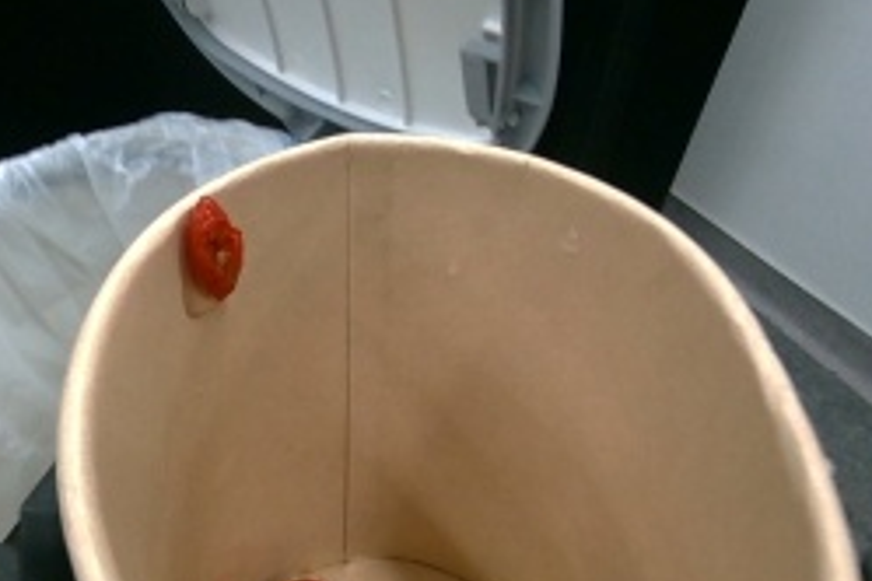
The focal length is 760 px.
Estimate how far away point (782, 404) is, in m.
0.07
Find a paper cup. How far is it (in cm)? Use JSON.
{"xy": [474, 404], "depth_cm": 13.7}
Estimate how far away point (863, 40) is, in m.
1.25
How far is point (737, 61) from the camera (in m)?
1.46
